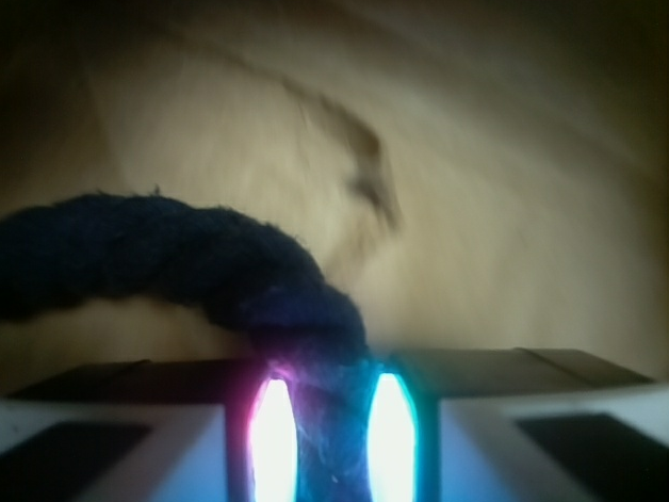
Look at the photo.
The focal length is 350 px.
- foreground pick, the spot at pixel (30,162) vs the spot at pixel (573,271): The spot at pixel (30,162).
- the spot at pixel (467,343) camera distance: 10.6 centimetres.
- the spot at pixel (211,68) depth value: 9.5 centimetres.
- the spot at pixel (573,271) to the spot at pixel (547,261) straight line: 1.1 centimetres.
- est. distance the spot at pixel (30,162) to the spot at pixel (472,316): 13.1 centimetres.
